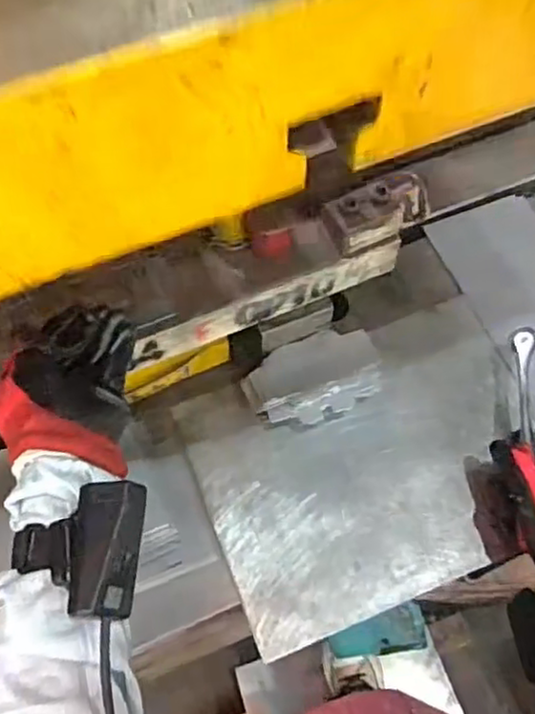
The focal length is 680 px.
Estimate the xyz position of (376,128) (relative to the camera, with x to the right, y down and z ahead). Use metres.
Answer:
(0.045, -0.094, 0.281)

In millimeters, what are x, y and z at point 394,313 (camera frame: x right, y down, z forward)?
(137, -46, 734)

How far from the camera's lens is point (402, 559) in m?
0.62

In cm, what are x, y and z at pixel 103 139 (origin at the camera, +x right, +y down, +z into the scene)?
(-5.5, -7.4, 22.9)

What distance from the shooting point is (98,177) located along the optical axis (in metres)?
0.24

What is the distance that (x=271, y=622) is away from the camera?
0.59 metres

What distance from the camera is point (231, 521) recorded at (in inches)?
25.20

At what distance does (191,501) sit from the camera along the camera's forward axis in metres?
0.64

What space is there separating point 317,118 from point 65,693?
303 millimetres

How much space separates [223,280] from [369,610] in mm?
323

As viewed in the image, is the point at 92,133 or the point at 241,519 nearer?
the point at 92,133

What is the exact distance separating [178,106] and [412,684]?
4.509ft

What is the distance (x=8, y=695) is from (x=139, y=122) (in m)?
0.29

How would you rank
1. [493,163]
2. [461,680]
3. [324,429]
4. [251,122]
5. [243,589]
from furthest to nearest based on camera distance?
1. [461,680]
2. [493,163]
3. [324,429]
4. [243,589]
5. [251,122]

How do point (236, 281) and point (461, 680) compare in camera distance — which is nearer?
point (236, 281)

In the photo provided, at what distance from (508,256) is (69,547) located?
1.980 ft

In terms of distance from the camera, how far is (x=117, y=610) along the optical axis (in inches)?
13.72

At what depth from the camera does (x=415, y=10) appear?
0.24m

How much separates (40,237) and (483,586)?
121.2 centimetres

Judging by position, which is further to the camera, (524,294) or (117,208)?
(524,294)

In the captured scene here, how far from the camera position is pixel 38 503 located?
1.281ft

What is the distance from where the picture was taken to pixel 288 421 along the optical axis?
0.66 metres

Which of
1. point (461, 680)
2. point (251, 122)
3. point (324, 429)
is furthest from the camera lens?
point (461, 680)
